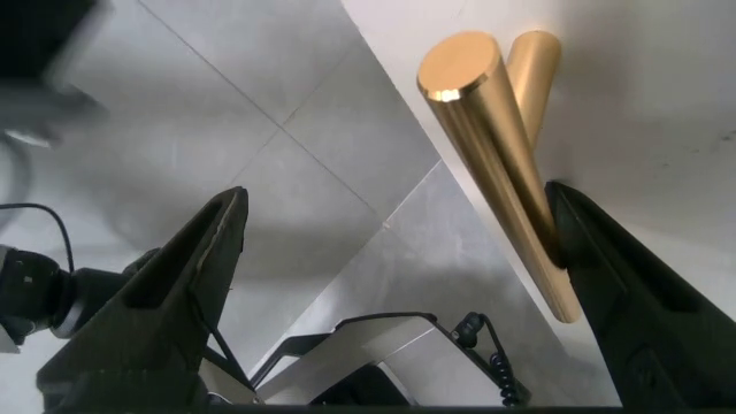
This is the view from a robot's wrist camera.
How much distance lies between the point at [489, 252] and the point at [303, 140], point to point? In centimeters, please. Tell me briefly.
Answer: Looks like 44.6 cm.
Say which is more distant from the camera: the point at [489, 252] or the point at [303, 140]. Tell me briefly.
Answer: The point at [489, 252] is deeper.
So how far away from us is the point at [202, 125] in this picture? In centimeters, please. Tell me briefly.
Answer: I'd say 57.5 cm.
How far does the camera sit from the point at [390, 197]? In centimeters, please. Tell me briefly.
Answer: About 84.9 cm from the camera.
